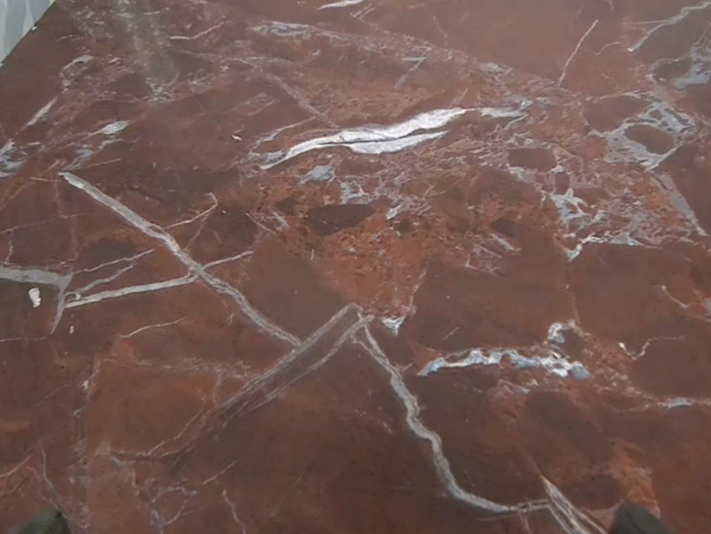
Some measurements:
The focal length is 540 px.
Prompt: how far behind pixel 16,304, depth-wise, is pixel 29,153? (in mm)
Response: 44 mm.

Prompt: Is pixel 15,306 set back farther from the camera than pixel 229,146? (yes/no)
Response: No.

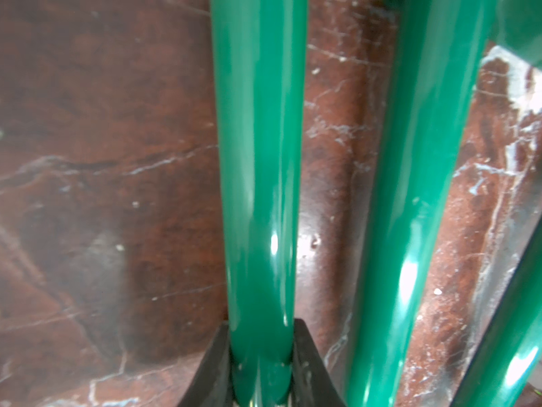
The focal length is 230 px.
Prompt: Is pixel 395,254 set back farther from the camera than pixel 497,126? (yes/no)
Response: No.

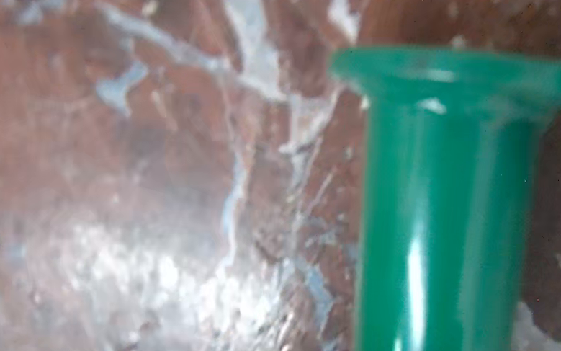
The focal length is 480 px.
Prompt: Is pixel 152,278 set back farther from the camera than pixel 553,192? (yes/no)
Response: Yes.

